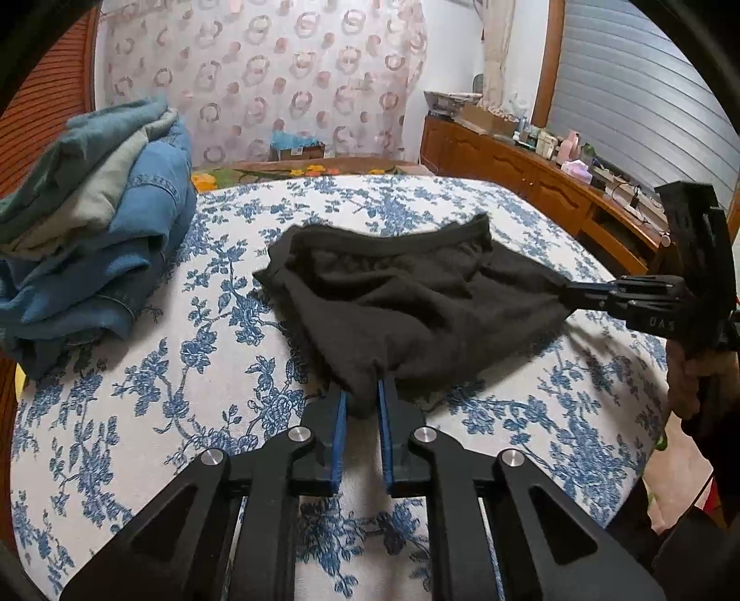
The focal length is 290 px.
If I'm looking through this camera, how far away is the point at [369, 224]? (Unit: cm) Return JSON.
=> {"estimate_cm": 27.3}
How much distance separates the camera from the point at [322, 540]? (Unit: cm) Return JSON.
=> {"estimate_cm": 9.0}
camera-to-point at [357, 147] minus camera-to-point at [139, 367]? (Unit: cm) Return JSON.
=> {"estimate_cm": 163.9}
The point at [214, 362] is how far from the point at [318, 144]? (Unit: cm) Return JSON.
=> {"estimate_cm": 180.5}
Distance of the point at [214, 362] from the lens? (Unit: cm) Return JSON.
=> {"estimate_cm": 14.7}
